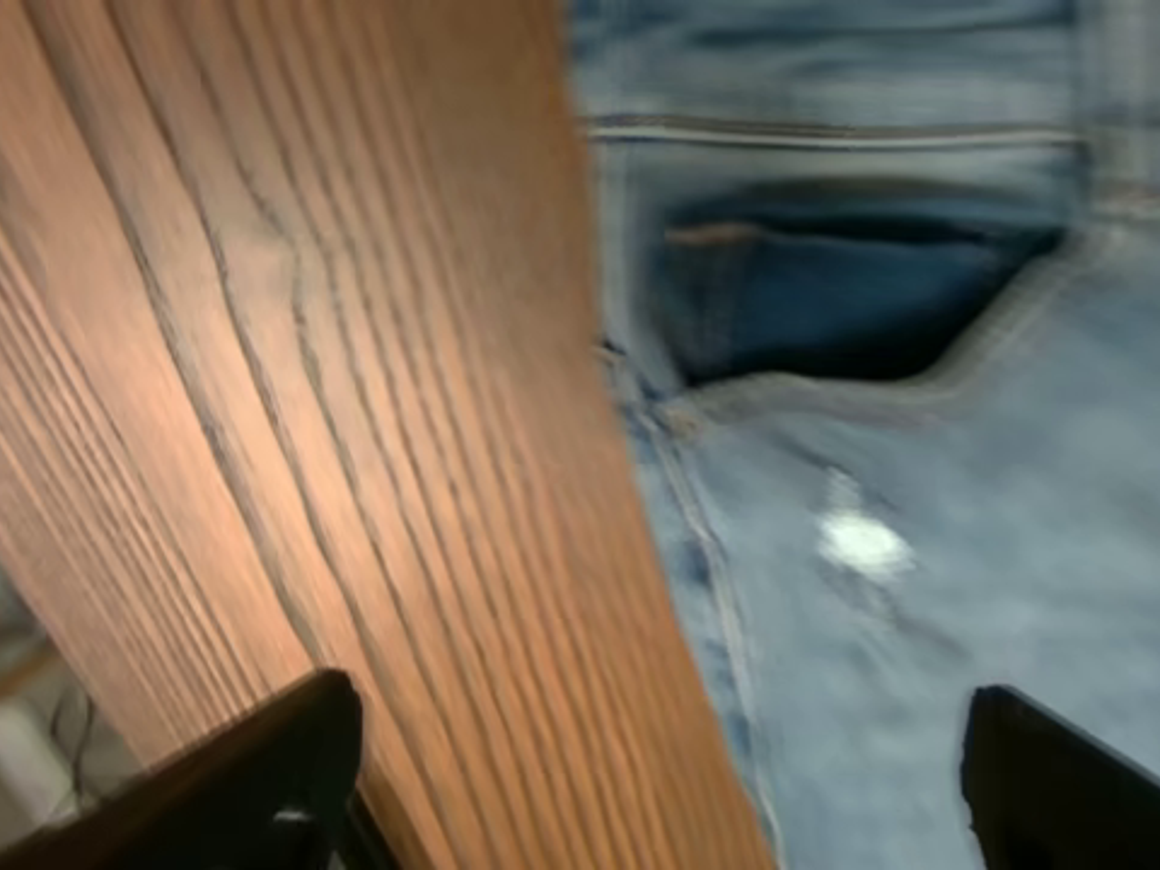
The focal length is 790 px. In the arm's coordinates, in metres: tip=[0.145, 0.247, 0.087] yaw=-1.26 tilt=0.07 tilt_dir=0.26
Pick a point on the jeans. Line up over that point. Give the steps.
Jeans: at (1021, 233)
Where the gripper would land: (662, 424)
Offset right in the image: about 0.076 m
Offset up in the image: about 0.045 m
Image right, in the arm's axes = (cos(yaw), sin(yaw)) = (cos(-1.26), sin(-1.26)) = (0.306, -0.952)
Image up, in the arm's axes = (-sin(yaw), cos(yaw)) = (0.952, 0.306)
Move = offset right * image right + offset up * image up = 0.076 * (0.306, -0.952) + 0.045 * (0.952, 0.306) = (0.066, -0.059) m
Goal = tip + move = (0.145, 0.247) + (0.066, -0.059) = (0.211, 0.188) m
Length of the move = sqrt(0.066^2 + (-0.059)^2) = 0.089 m
Already lined up (within 0.02 m)? 0.089 >= 0.02, so no
